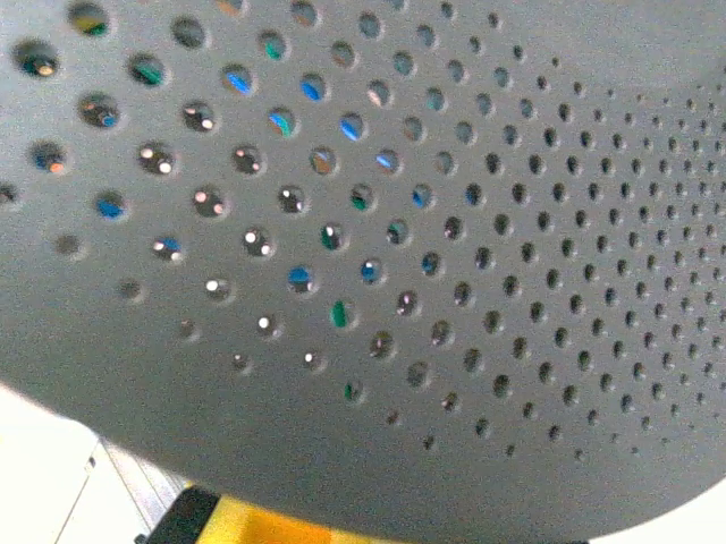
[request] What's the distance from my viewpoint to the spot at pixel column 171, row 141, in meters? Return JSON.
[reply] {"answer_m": 0.03}
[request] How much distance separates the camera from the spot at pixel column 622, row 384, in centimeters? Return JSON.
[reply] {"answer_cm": 4}
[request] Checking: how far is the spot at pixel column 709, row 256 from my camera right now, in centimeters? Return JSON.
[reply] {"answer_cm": 6}
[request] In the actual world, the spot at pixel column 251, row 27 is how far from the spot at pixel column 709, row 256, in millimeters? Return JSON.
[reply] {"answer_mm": 60}
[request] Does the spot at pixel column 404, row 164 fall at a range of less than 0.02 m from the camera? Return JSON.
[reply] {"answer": false}
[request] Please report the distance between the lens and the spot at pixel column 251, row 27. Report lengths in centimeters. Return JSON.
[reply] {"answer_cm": 3}
